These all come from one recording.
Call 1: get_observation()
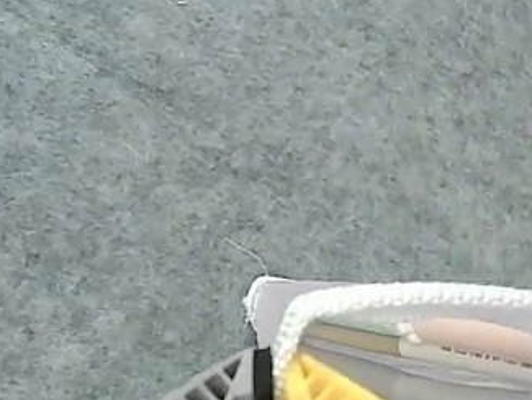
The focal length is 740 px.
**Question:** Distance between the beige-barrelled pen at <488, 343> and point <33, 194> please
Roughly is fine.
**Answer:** 21 centimetres.

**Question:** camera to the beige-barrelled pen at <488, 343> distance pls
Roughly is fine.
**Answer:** 17 centimetres.

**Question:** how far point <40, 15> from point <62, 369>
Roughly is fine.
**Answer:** 15 centimetres.

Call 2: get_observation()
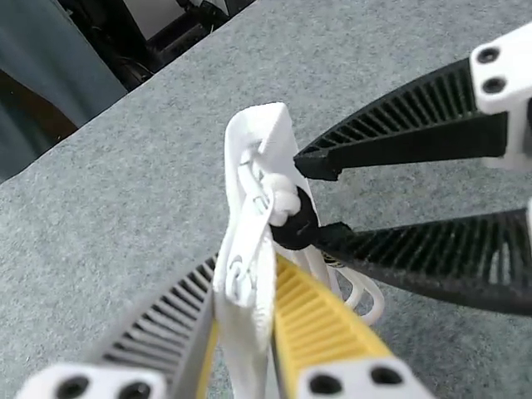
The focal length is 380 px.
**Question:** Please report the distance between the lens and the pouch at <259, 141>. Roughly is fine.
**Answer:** 16 centimetres.

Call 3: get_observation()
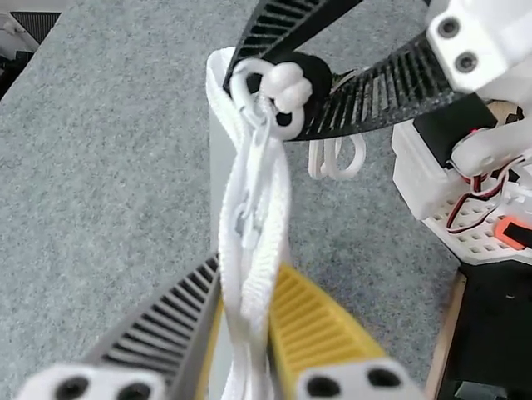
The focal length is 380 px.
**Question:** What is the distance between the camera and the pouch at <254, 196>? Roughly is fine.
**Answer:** 11 centimetres.

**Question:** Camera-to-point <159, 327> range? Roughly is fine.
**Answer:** 9 centimetres.

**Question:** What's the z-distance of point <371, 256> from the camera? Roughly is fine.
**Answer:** 27 centimetres.

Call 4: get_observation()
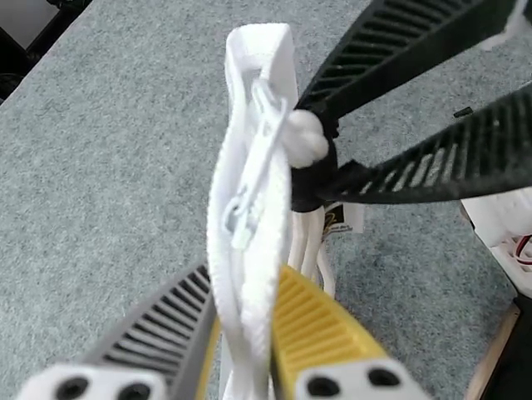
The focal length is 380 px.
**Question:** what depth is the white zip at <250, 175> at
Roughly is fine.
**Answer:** 10 centimetres.

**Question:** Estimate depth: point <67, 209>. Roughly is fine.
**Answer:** 34 centimetres.

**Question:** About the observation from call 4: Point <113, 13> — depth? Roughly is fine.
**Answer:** 39 centimetres.

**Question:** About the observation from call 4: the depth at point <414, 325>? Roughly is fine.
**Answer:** 25 centimetres.

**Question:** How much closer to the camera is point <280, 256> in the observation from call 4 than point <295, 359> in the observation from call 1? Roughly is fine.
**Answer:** 4 centimetres.

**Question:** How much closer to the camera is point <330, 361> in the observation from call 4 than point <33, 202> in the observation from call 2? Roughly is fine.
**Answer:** 34 centimetres.

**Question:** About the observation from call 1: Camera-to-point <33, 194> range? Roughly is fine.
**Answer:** 31 centimetres.

